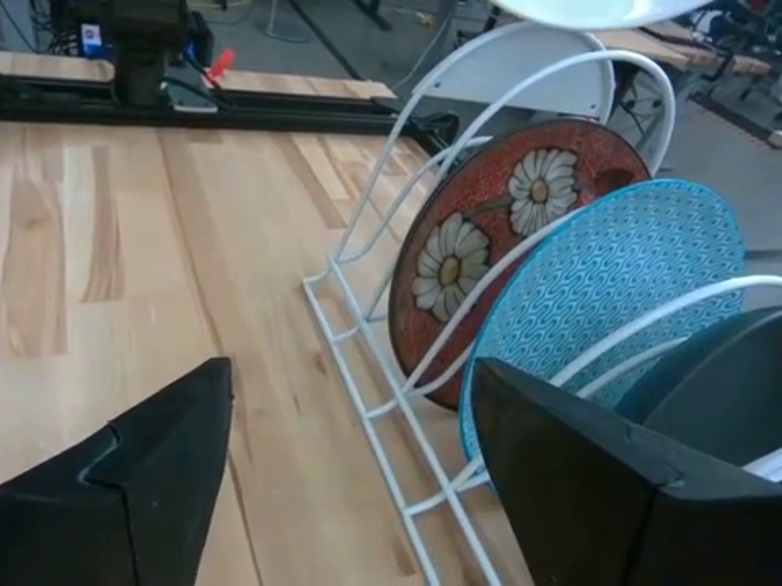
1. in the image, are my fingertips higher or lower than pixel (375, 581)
higher
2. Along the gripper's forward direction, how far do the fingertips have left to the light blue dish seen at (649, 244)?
18.2 cm
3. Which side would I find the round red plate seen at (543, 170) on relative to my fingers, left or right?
right
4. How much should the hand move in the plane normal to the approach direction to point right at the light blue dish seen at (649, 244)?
right by 16.9 cm, then down by 2.3 cm
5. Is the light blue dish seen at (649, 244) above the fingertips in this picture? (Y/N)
Y
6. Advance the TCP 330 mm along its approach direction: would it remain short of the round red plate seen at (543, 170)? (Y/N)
N
